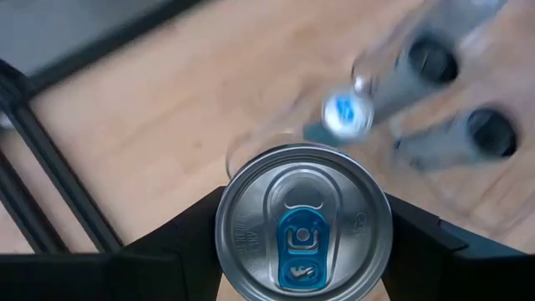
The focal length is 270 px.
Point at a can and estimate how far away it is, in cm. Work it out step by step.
Location: (303, 217)
Endpoints: (216, 222), (391, 222)
Span in pixels = 391 - 216 = 175 px
Physical span ≈ 5.0 cm
Distance from the camera = focal length * physical span / span in pixels = 270 * 5.0 / 175 = 7.7 cm
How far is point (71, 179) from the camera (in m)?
0.334
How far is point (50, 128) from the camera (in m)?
0.350
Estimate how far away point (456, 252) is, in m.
0.058
